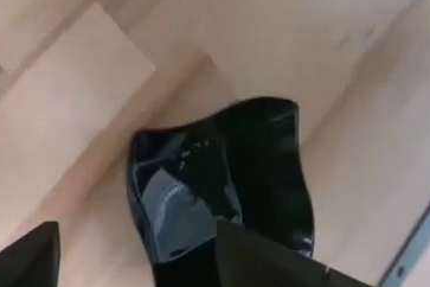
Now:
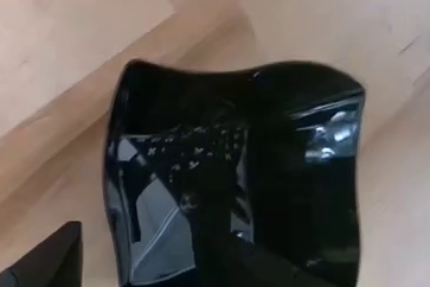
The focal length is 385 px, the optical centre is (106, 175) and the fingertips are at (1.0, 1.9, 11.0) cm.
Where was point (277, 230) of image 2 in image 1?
[259, 213]
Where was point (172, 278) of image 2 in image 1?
[185, 254]
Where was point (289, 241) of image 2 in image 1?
[265, 218]
